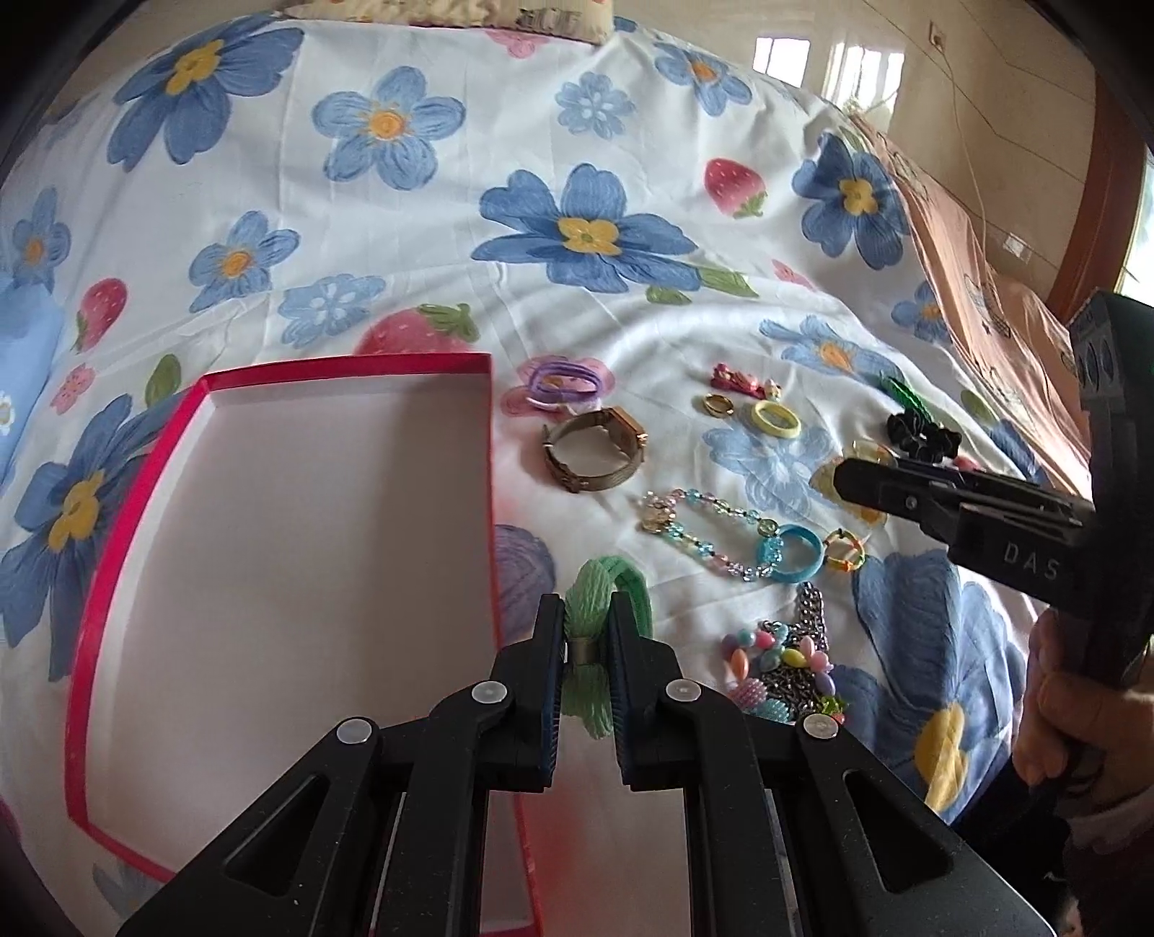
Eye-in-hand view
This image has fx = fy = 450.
Where should a text box go to avoid covering the red-rimmed box at (294, 574), right or left?
(1) right
(2) left
(1) right
To hold on to the part of the red-rimmed box at (294, 574) with a single half-width crop, which side should I cut away, right or left?
(1) right
(2) left
(1) right
